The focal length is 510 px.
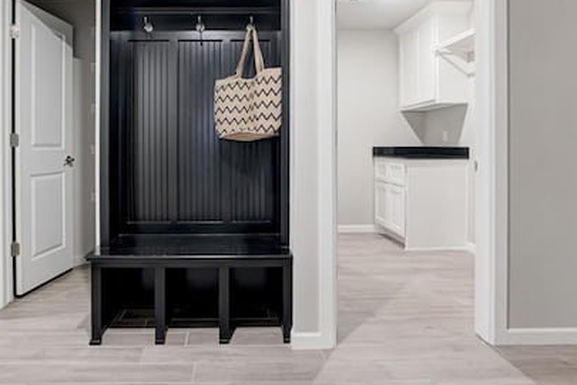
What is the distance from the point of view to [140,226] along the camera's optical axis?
10.1 feet

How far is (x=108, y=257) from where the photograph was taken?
8.44 feet

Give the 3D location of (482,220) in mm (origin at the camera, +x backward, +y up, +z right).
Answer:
(-2893, -140, 1024)

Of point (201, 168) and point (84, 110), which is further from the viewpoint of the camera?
point (84, 110)

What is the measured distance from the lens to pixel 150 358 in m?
2.51

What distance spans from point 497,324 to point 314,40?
68.9 inches

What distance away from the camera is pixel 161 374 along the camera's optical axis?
7.69ft

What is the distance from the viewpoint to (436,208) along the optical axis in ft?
17.9

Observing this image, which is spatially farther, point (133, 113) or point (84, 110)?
point (84, 110)

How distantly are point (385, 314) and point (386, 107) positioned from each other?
371 centimetres

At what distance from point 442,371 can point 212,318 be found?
4.12 feet

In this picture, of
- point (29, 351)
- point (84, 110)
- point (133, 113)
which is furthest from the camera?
point (84, 110)

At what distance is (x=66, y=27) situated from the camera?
388 centimetres

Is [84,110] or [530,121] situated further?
[84,110]

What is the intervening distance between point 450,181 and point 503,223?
8.86ft

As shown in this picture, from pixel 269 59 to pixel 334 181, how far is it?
932mm

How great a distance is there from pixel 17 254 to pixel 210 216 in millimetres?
1376

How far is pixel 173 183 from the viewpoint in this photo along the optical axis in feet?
10.2

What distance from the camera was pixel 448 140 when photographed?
595 centimetres

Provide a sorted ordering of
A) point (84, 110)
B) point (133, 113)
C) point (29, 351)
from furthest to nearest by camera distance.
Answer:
point (84, 110) → point (133, 113) → point (29, 351)

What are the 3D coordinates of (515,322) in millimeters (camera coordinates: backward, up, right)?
(-2880, -668, 1165)

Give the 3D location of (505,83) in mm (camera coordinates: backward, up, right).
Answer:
(-2775, 574, 1120)

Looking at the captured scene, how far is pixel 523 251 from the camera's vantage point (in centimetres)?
287
